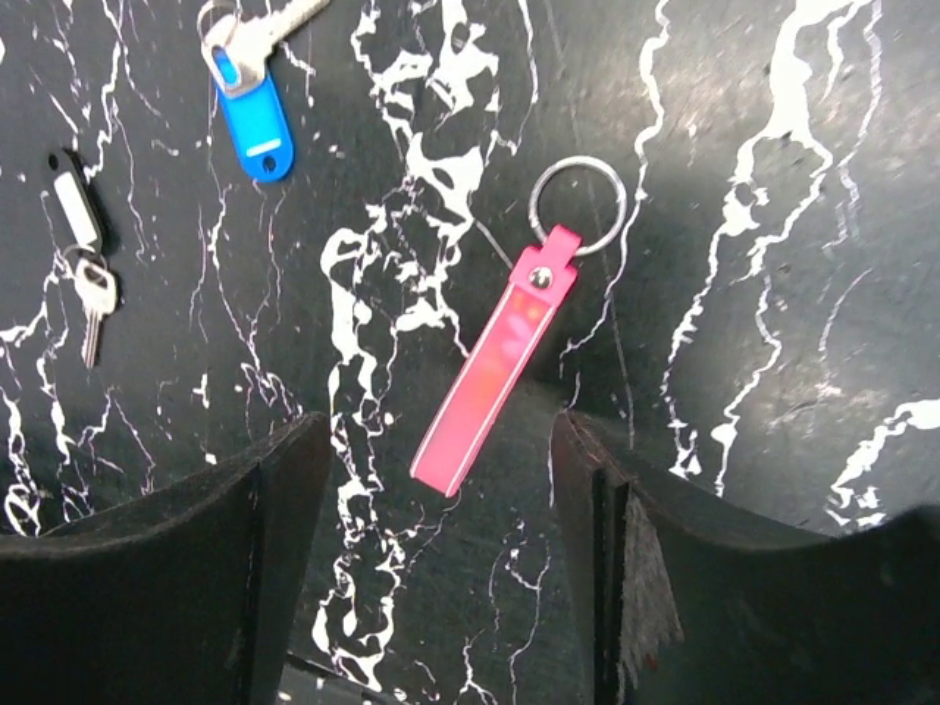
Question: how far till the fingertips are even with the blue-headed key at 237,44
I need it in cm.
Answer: Estimated 13.2 centimetres.

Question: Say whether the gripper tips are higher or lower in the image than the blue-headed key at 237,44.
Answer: In the image, the gripper tips appear lower than the blue-headed key at 237,44.

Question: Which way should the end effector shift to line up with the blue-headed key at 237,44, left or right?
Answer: The blue-headed key at 237,44? left.

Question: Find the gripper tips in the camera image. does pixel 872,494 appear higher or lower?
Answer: In the camera image, pixel 872,494 appears lower than the gripper tips.

